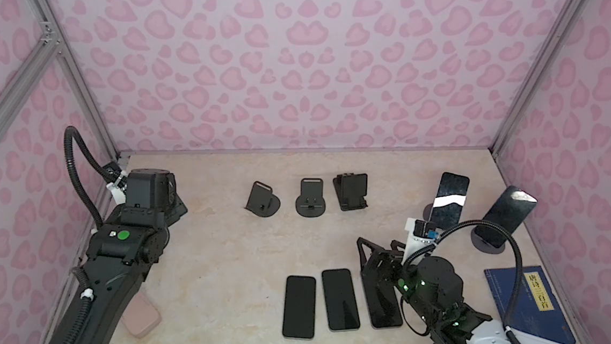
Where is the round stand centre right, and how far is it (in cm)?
(310, 203), 105.5 cm
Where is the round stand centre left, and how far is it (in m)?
(261, 200), 1.049 m
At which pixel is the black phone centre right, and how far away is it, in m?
(341, 296), 0.929 m
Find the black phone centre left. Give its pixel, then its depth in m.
(300, 307), 0.912 m
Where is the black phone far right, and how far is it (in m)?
(509, 211), 0.942 m
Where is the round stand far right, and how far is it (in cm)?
(482, 244), 102.6 cm
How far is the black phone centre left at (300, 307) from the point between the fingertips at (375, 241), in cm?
23.1
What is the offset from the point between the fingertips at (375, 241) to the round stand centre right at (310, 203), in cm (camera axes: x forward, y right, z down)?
20.2, -12.5, -7.1
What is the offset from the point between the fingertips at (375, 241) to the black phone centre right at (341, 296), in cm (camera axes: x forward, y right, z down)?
7.5, -6.2, 13.9
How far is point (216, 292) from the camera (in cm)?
94.4
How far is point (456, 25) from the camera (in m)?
0.971
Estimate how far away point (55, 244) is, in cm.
98.8
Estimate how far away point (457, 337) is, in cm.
62.9
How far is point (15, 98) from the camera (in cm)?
78.2
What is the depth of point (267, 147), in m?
1.253
